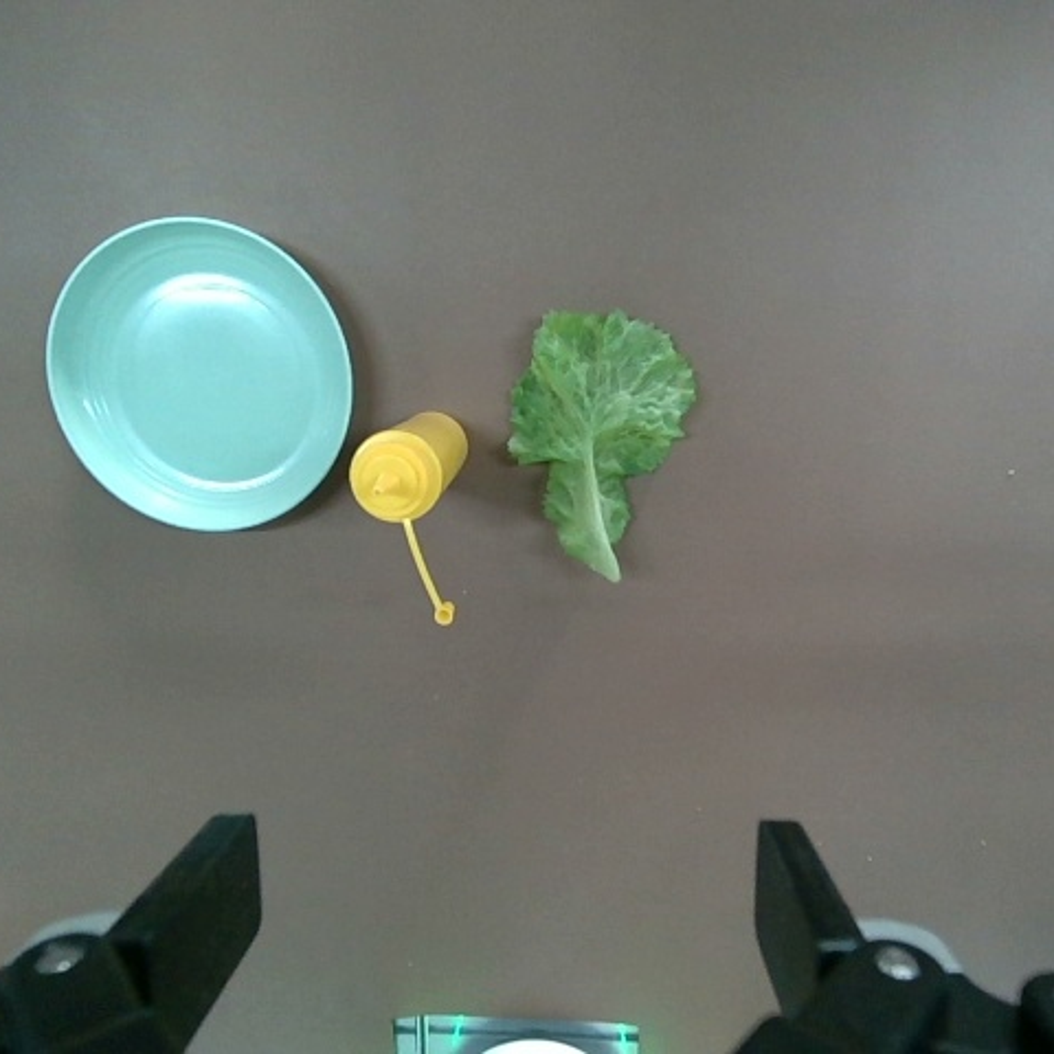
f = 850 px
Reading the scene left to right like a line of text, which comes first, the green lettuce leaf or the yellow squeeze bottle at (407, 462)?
the yellow squeeze bottle

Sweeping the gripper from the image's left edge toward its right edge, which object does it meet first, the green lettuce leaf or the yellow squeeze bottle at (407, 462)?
the yellow squeeze bottle

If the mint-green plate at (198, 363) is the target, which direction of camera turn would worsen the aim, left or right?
right

